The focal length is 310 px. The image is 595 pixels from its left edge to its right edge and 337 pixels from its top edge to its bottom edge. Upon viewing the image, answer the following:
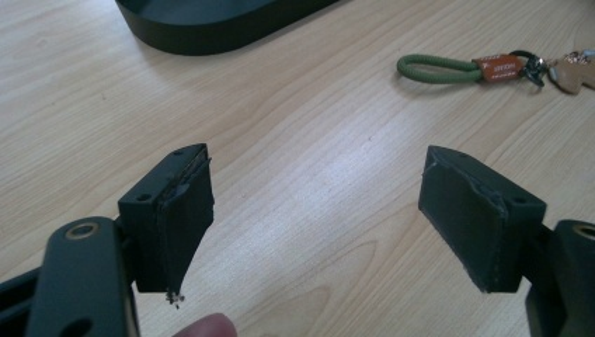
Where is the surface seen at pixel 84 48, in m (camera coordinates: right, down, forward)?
(-0.179, -0.101, 0.254)

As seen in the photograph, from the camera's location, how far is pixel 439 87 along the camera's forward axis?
24.1 cm

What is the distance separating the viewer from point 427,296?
0.557 ft

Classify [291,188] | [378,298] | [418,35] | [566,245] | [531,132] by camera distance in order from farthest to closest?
[418,35]
[531,132]
[291,188]
[378,298]
[566,245]

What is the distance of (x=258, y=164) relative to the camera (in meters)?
0.206

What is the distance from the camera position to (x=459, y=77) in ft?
0.771

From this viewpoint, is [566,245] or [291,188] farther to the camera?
[291,188]

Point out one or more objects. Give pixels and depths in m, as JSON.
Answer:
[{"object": "tan charm", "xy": [571, 72], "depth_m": 0.249}, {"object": "orange tag", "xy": [500, 66], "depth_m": 0.237}]

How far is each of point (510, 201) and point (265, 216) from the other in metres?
0.139

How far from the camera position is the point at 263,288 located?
170mm

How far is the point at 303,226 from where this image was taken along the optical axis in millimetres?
187

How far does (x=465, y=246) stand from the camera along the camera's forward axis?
8.6 cm

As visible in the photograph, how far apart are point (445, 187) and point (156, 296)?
158mm

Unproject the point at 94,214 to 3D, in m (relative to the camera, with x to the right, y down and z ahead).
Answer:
(-0.127, 0.028, 0.188)

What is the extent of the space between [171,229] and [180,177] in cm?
1.5

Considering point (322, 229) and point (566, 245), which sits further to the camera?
point (322, 229)

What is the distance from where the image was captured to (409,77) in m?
0.238

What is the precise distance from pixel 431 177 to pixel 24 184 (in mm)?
242
